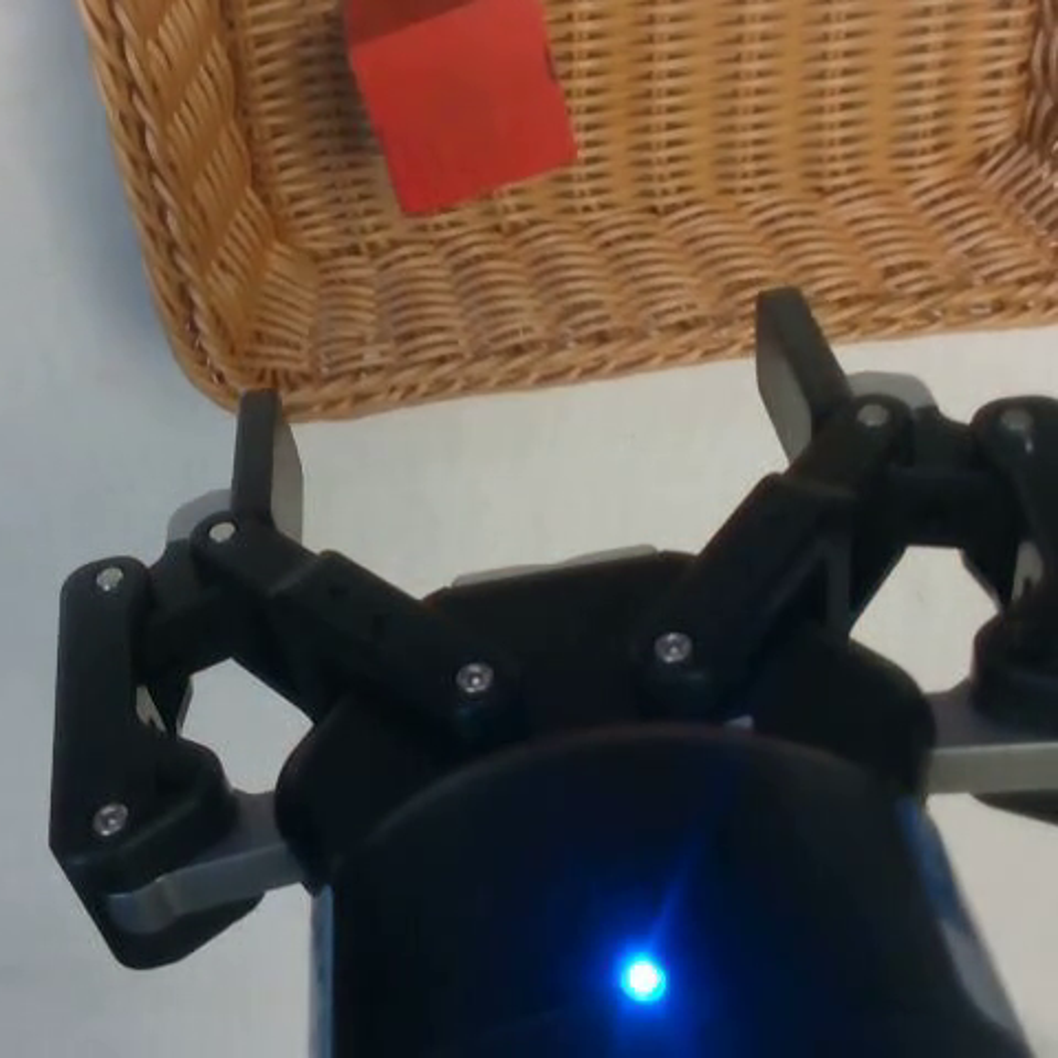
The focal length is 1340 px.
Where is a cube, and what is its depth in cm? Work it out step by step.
Pixel: (457, 93)
Edges: (367, 112), (551, 67)
Apparent size = √((551 - 367)² + (112 - 67)²) = 189 px
Real size ≈ 4.8 cm
Distance from the camera = focal length · real size / apparent size = 1340 · 4.8 / 189 = 34.0 cm
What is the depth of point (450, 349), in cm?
40.6
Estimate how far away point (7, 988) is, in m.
0.69
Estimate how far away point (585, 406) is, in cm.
49.0
